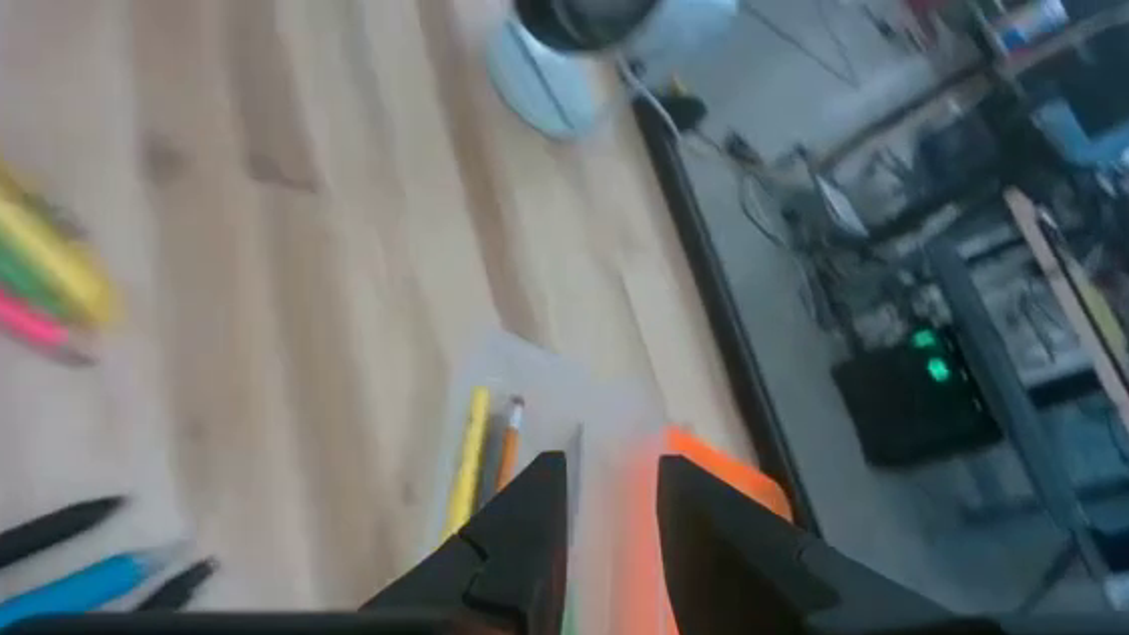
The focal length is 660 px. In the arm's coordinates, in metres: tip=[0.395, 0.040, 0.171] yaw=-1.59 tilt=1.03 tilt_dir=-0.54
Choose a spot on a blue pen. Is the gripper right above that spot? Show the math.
Blue pen: at (115, 575)
Spot straight below the gripper: (247, 599)
Gap right in the image ≈ -0.045 m
Gap up in the image ≈ 0.002 m
Image right, in the arm's axes = (cos(yaw), sin(yaw)) = (cos(-1.59), sin(-1.59)) = (-0.019, -1.000)
Image up, in the arm's axes = (-sin(yaw), cos(yaw)) = (1.000, -0.019)
Move = gap right × image right + gap up × image up = -0.045 × (-0.019, -1.000) + 0.002 × (1.000, -0.019) = (0.003, 0.045) m
Target = tip + move = (0.395, 0.040) + (0.003, 0.045) = (0.398, 0.085) m
Length of the move = √(0.003² + 0.045²) = 0.045 m
Lined up (within 0.02 m)? 0.045 ≥ 0.02, so no
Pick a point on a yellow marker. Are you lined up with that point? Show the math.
Yellow marker: at (463, 493)
Spot straight below the gripper: (247, 599)
Gap right in the image ≈ 0.085 m
Gap up in the image ≈ 0.055 m
Image right, in the arm's axes = (cos(yaw), sin(yaw)) = (cos(-1.59), sin(-1.59)) = (-0.019, -1.000)
Image up, in the arm's axes = (-sin(yaw), cos(yaw)) = (1.000, -0.019)
Move = gap right × image right + gap up × image up = 0.085 × (-0.019, -1.000) + 0.055 × (1.000, -0.019) = (0.053, -0.086) m
Target = tip + move = (0.395, 0.040) + (0.053, -0.086) = (0.448, -0.046) m
Length of the move = √(0.053² + (-0.086)²) = 0.101 m
Lined up (within 0.02 m)? 0.101 ≥ 0.02, so no
